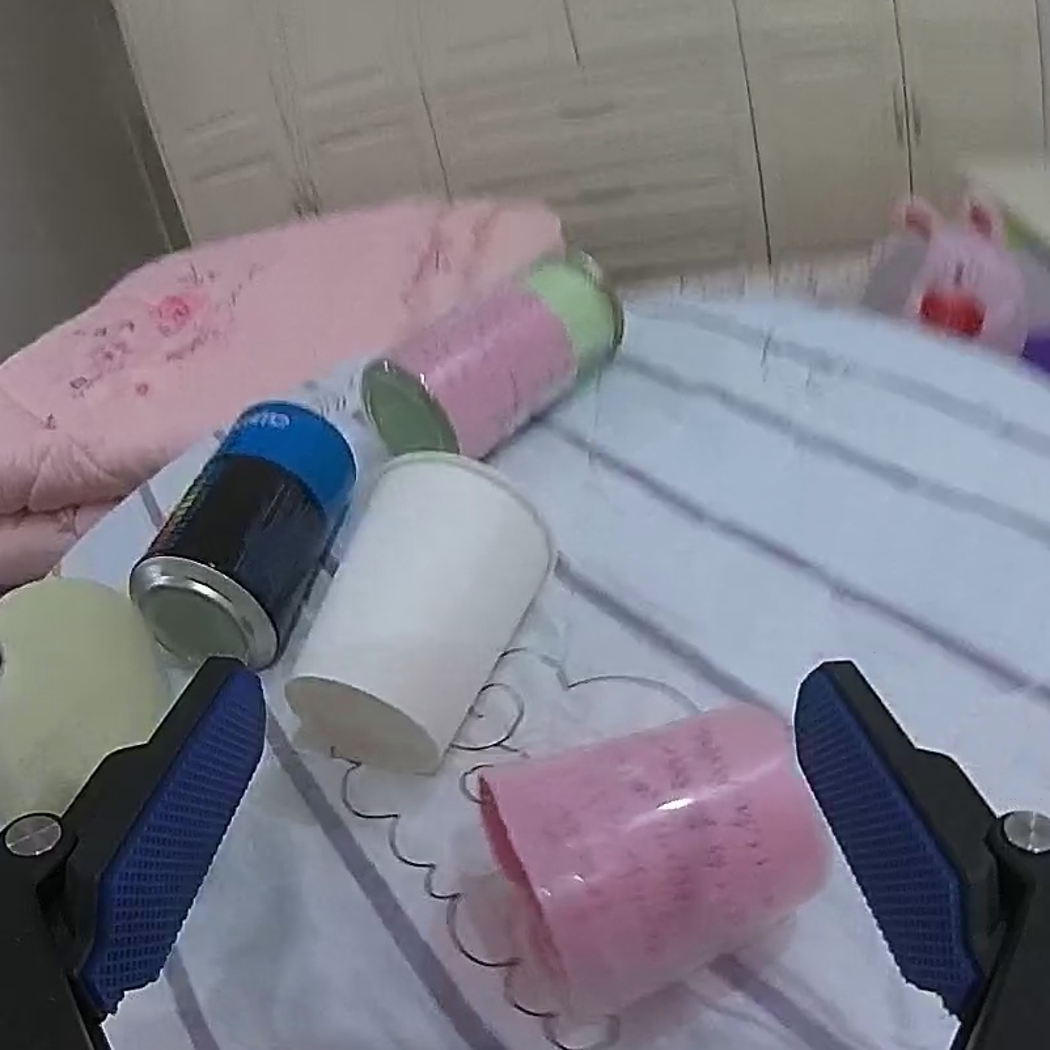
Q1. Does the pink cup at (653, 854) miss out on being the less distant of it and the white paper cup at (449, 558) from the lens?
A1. no

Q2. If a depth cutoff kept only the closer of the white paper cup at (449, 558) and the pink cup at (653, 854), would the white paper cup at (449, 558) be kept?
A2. no

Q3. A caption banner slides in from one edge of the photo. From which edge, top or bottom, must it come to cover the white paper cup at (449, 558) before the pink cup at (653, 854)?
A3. top

